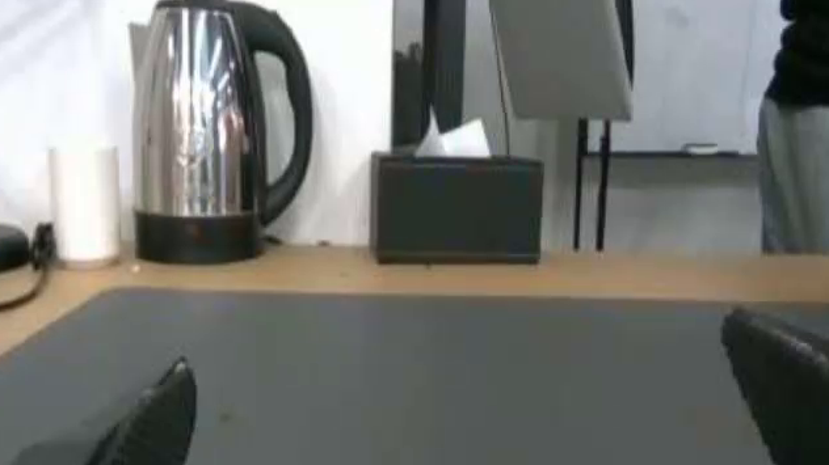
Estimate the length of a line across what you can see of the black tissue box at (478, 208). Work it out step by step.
Real span ≈ 20.5 cm
Edge pixels: (371, 206), (542, 210)
Span in pixels = √((542 − 371)² + (210 − 206)²) = 171 px
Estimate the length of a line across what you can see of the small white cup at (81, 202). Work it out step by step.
Real span ≈ 6.8 cm
Edge pixels: (51, 204), (120, 200)
Span in pixels = √((120 − 51)² + (204 − 200)²) = 69 px
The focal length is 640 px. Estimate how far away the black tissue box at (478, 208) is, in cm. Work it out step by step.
Depth = focal length × real span / span in pixels = 640 × 20.5 / 171 = 76.7 cm
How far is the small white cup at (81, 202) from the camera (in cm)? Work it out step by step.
Depth = focal length × real span / span in pixels = 640 × 6.8 / 69 = 63.1 cm
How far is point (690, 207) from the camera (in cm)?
279.5
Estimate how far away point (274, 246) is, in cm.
82.5
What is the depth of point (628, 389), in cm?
39.2
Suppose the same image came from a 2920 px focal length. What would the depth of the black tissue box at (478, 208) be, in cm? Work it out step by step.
Depth = focal length × real span / span in pixels = 2920 × 20.5 / 171 = 350.1 cm
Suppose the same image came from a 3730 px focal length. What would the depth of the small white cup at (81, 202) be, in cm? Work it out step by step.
Depth = focal length × real span / span in pixels = 3730 × 6.8 / 69 = 367.6 cm
